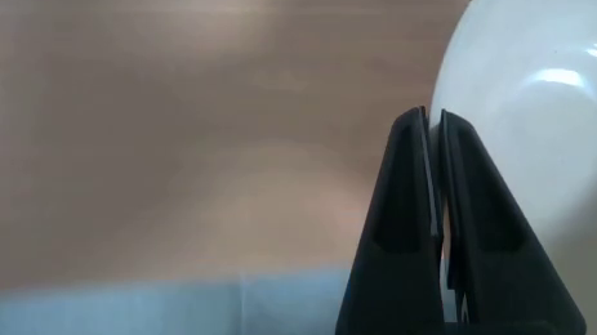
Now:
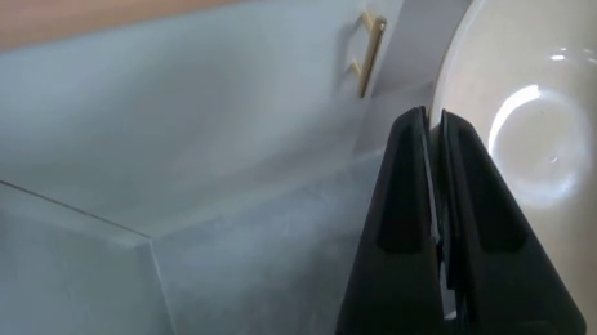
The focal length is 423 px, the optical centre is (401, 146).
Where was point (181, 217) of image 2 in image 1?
hidden
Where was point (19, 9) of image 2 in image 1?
[188, 247]
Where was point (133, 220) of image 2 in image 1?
hidden
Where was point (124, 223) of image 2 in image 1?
hidden
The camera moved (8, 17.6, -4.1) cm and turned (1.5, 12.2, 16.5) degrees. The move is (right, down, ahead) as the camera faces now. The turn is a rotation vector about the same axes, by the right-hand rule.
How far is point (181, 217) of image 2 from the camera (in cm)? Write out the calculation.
Match in image 1: hidden, so can't triangulate
Estimated depth ~ 76.7 cm
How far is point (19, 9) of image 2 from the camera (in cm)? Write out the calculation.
Match in image 1: (188, 247)
Lens distortion: small
Corrected for the turn = (188, 247) rotated by (-1.5, -12.2, -16.5) degrees = (106, 352)
Parallax in y = 352 - 9 = 343 px
Pixels from centre = 352 - 146 = 206 px
Depth = (focal length * move down - pixels from centre * move ahead) / parallax = (423 * 17.6 - 206 * (-4.1)) / 343 = (7444.8 - (-844.6)) / 343 = 8289.4 / 343 = 24.2 cm
